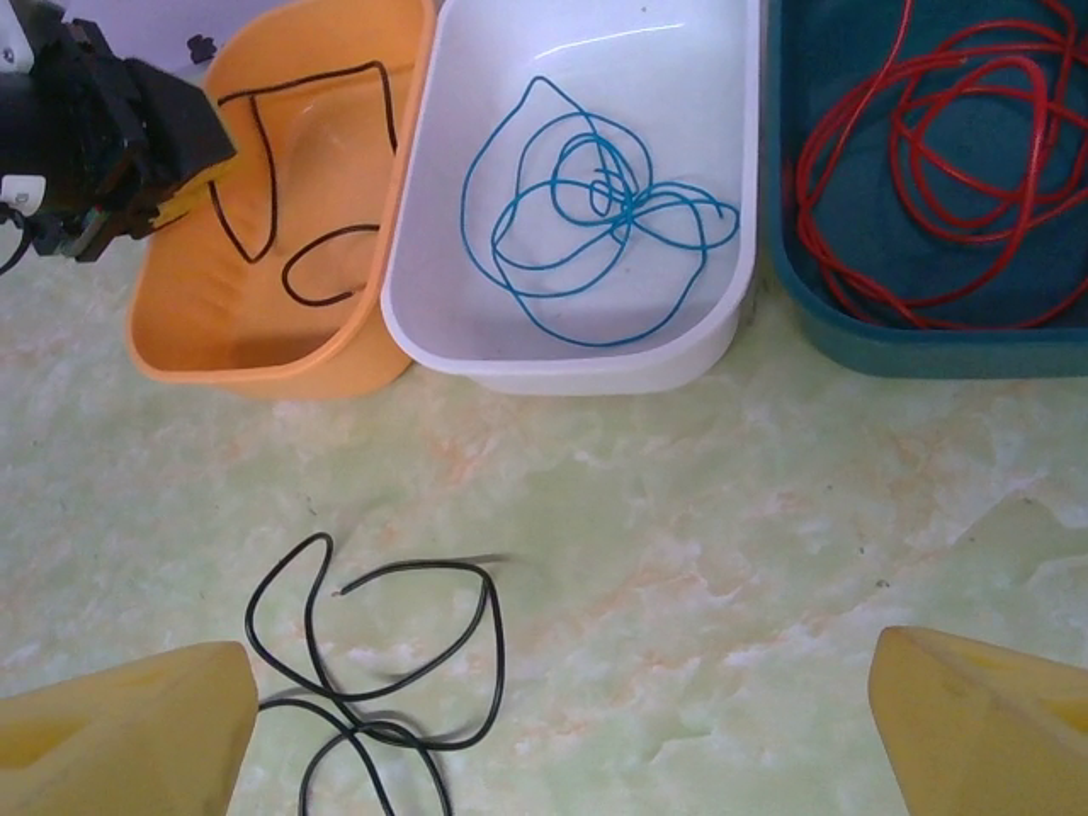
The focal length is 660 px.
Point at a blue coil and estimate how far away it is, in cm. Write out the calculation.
Location: (621, 199)
Opposite edges: (522, 308), (644, 142)
Span in pixels = sqrt((644 - 522)^2 + (308 - 142)^2) = 206 px
True span: about 11.2 cm
Distance = focal length * true span / span in pixels = 660 * 11.2 / 206 = 35.9 cm
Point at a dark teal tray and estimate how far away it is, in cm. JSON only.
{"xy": [825, 43], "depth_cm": 33.4}
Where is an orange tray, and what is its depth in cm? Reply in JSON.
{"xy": [213, 318], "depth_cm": 39.4}
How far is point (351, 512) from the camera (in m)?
0.345
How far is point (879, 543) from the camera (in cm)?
26.0
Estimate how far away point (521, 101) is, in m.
0.390
